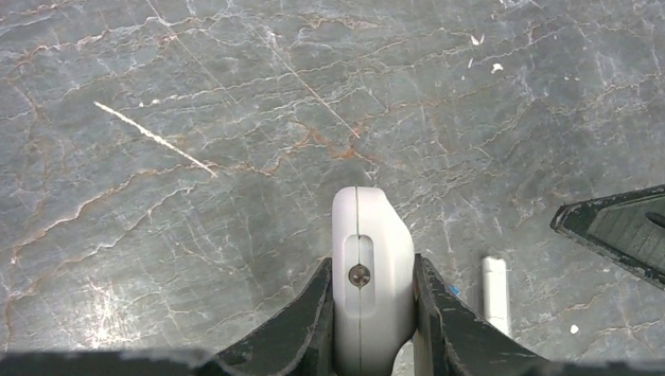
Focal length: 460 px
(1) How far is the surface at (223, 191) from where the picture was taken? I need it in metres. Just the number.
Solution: 0.265
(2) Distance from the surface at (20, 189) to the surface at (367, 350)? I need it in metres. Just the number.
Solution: 0.213
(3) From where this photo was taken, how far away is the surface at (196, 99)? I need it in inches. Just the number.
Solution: 10.5
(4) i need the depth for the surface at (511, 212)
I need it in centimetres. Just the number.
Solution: 31.4
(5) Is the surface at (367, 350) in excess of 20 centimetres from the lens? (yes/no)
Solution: No.
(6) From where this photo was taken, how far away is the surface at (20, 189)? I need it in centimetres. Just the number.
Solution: 24.1
